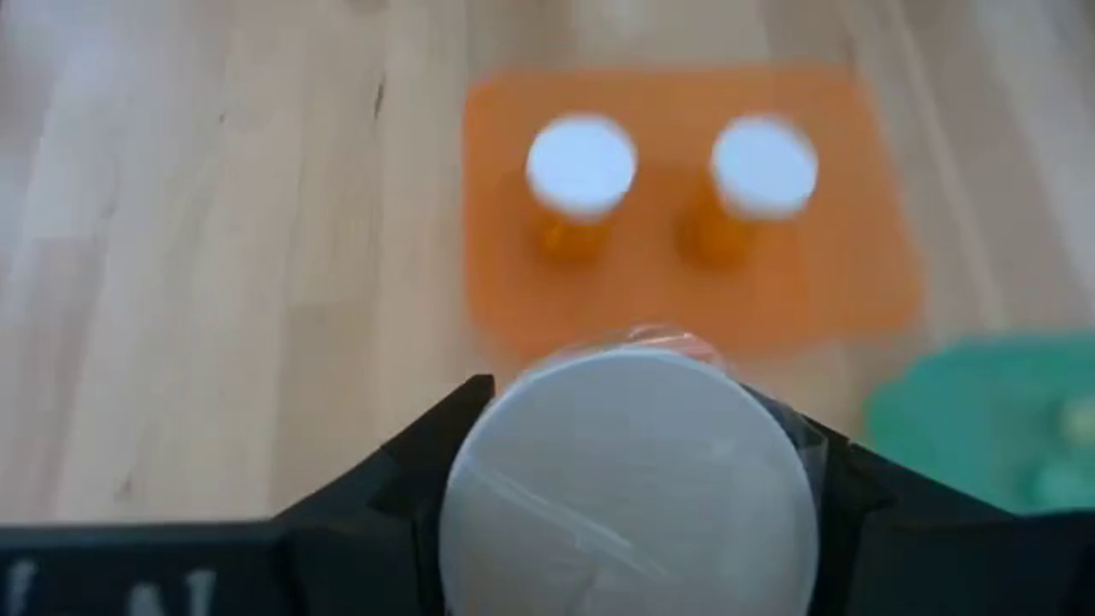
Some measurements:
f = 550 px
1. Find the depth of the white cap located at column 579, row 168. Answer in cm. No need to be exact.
The depth is 23 cm.
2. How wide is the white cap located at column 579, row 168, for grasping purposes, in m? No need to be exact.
Approximately 0.04 m.
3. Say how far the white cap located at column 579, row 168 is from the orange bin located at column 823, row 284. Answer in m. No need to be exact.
Approximately 0.15 m.
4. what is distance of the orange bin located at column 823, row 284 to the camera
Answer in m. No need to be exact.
That's 0.29 m.
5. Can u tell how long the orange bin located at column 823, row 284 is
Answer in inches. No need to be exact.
I'd guess 9 in.
